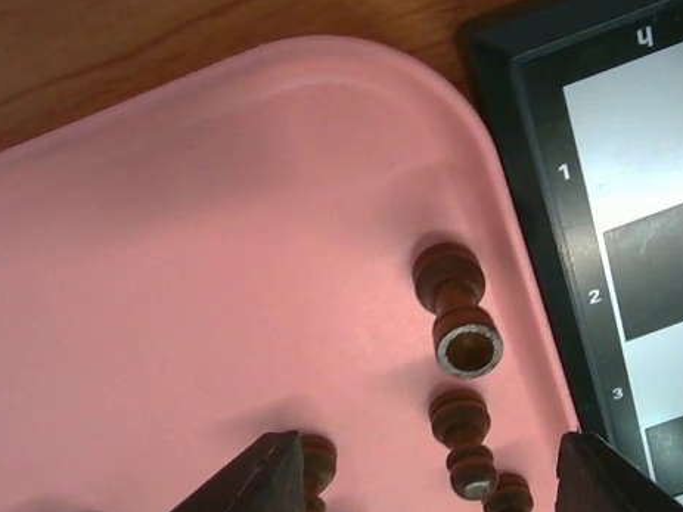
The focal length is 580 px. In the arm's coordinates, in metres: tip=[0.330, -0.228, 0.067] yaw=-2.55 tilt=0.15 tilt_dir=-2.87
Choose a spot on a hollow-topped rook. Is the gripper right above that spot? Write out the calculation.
Hollow-topped rook: pixel (469, 331)
Spot straight below the gripper: (401, 304)
Error right in the picture ≈ 0.010 m
Error up in the picture ≈ 0.011 m (as if seen from straight overhead; perspective puts the point's pixel below the landing spot)
Picture right, in the arm's axes = (cos(yaw), sin(yaw)) = (cos(-2.55), sin(-2.55)) = (-0.830, -0.558)
Picture up, in the arm's axes = (-sin(yaw), cos(yaw)) = (0.558, -0.830)
Move = error right × picture right + error up × picture up = 0.010 × (-0.830, -0.558) + 0.011 × (0.558, -0.830) = (-0.002, -0.015) m
New position = tip + move = (0.330, -0.228) + (-0.002, -0.015) = (0.328, -0.243) m
Distance to move = √((-0.002)² + (-0.015)²) = 0.015 m
Lined up (within 0.02 m)? 0.015 < 0.02, so yes
